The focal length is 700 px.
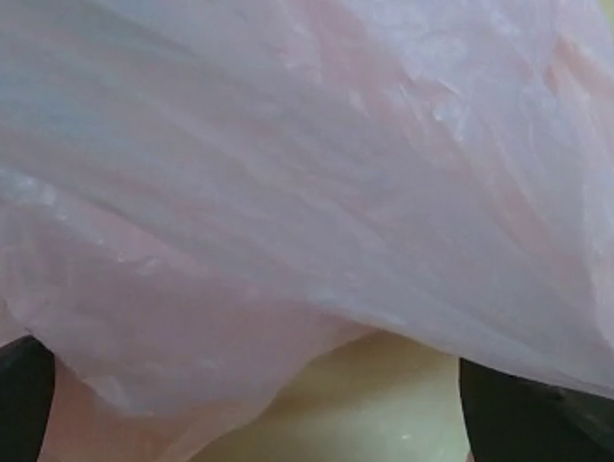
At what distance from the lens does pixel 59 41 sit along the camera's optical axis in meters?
0.144

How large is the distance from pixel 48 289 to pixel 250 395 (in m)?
0.049

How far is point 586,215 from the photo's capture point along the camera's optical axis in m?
0.155

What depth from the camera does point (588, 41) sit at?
0.532 ft

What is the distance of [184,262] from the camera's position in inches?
5.56

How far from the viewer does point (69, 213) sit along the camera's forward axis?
138 millimetres

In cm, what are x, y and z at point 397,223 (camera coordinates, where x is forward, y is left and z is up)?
(14.5, -1.8, 0.1)

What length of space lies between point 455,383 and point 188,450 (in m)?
0.069

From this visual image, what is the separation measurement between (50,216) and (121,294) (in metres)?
0.021

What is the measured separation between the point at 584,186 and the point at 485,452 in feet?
0.204

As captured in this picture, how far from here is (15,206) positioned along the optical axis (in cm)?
13.8

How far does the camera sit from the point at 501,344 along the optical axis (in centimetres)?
13.8

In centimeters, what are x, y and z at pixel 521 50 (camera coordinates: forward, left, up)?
(15.0, -4.4, 3.8)

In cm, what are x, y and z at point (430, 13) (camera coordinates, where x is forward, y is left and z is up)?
(14.9, -2.5, 4.5)

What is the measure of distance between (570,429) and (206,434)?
0.298 ft

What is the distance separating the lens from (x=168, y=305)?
0.142m

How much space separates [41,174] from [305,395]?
0.083 meters

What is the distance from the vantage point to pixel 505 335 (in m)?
0.143
